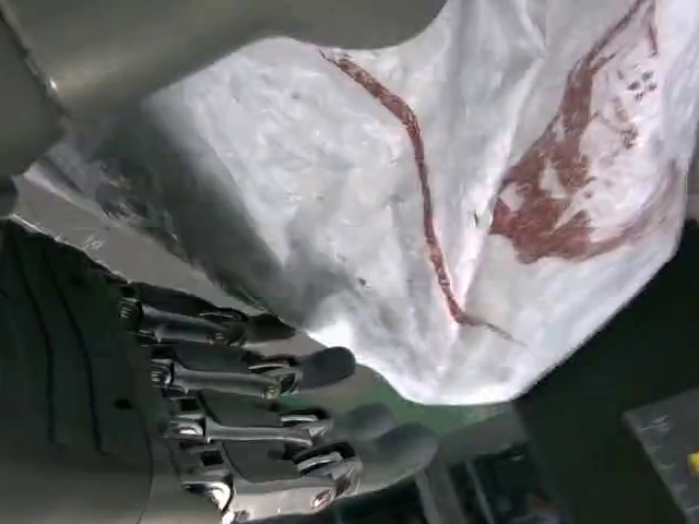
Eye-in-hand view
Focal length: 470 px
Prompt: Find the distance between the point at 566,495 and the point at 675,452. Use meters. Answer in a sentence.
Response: A straight line from the point at 566,495 to the point at 675,452 would be 0.055 m long.

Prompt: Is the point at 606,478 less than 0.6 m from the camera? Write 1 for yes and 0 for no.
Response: 1

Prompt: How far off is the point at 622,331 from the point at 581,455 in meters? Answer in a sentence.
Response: The point at 581,455 and the point at 622,331 are 0.071 m apart.

